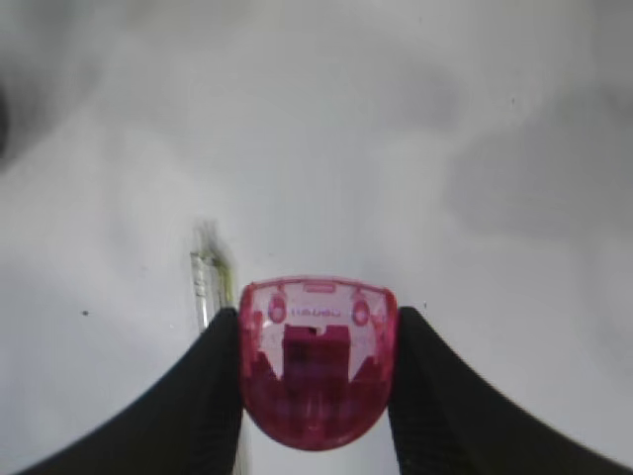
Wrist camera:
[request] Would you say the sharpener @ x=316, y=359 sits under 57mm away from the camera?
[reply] nope
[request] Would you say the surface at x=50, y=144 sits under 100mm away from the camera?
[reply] nope
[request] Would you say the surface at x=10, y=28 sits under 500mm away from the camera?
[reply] yep
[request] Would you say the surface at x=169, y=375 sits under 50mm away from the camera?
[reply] nope
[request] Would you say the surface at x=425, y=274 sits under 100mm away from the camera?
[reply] nope
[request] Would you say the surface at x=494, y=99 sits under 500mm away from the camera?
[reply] yep
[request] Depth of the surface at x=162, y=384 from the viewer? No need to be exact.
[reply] The surface at x=162, y=384 sits about 83mm away.
